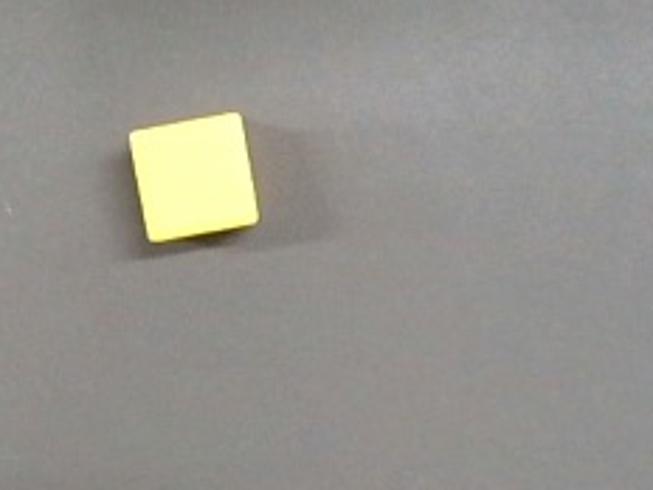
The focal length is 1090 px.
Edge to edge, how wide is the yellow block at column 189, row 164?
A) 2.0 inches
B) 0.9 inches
A
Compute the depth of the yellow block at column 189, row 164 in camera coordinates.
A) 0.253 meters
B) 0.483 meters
B
